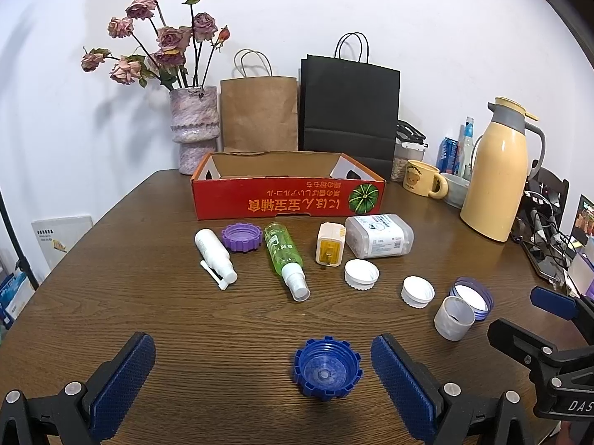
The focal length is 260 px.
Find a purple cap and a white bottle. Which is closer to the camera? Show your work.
Purple cap: pixel (241, 237), depth ≈ 33.5 cm
White bottle: pixel (216, 255), depth ≈ 28.7 cm
Comparison: 28.7 < 33.5
Closer: white bottle
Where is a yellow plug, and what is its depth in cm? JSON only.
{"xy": [330, 244], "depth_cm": 29.3}
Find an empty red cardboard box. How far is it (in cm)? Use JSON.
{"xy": [288, 200], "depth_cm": 40.1}
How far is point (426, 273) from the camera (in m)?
0.30
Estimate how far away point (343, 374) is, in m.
0.18
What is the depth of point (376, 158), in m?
0.59
